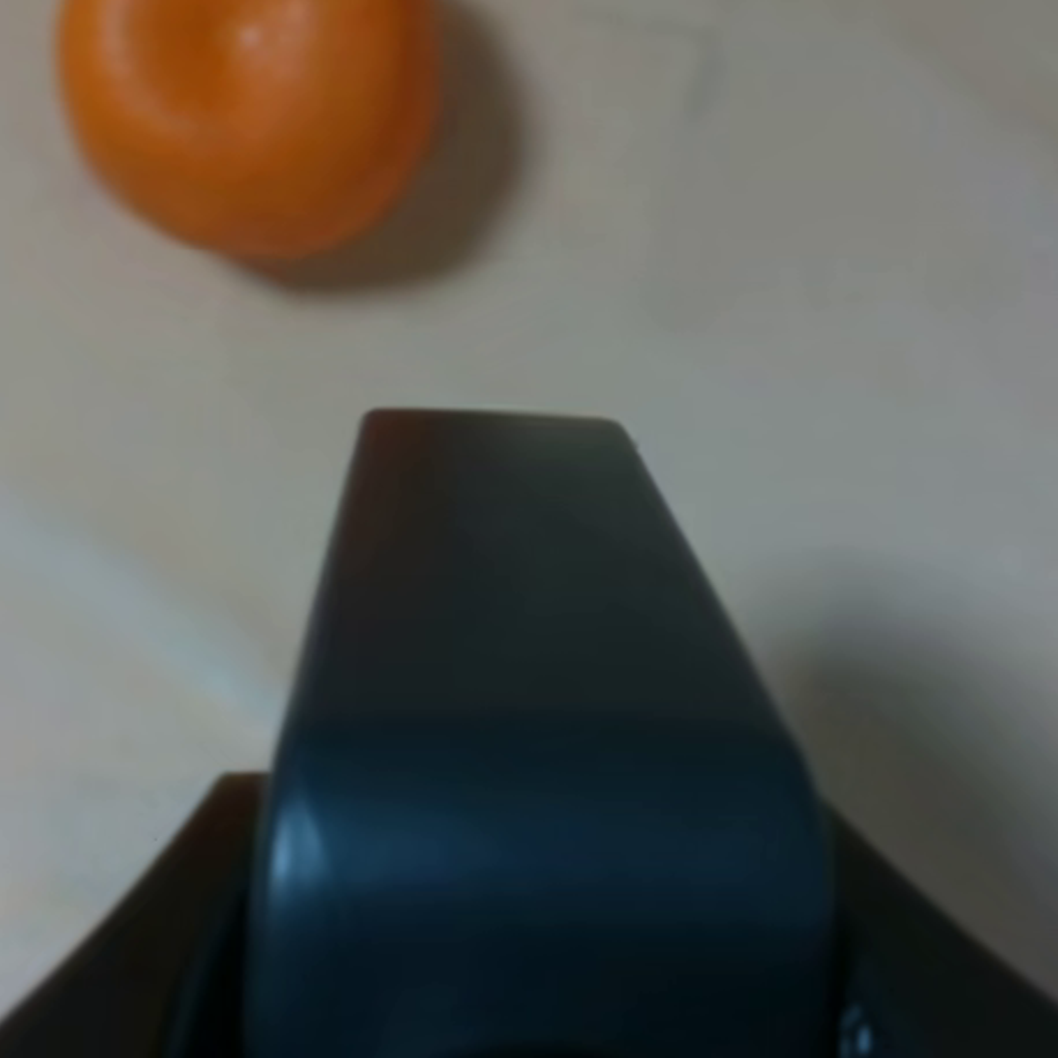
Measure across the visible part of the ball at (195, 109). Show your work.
Actual span ≈ 7.1 cm
Endpoints: (65, 109), (437, 109)
Apparent span = 437 − 65 = 372 px
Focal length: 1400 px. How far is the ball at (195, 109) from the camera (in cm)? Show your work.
Distance from the camera = focal length × actual span / apparent span = 1400 × 7.1 / 372 = 26.7 cm
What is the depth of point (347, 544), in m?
0.122
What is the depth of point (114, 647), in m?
0.306
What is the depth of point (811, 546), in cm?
29.8
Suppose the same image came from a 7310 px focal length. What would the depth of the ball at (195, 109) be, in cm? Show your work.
Distance from the camera = focal length × actual span / apparent span = 7310 × 7.1 / 372 = 139.5 cm
